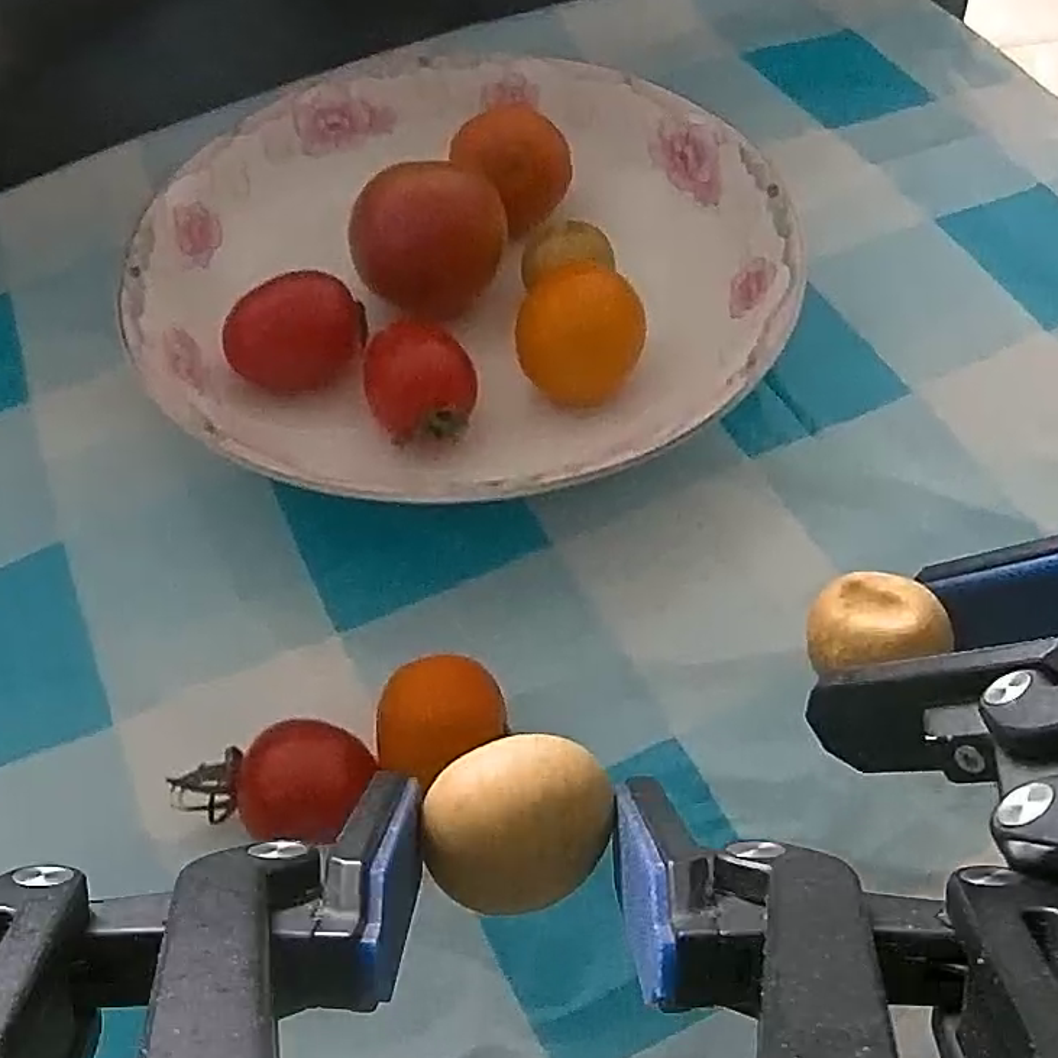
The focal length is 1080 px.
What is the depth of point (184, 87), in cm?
34.1
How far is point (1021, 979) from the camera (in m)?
0.075
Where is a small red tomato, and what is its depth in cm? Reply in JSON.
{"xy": [297, 329], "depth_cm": 25.8}
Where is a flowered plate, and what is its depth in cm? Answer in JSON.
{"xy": [691, 204], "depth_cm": 30.0}
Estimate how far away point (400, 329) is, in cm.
25.5
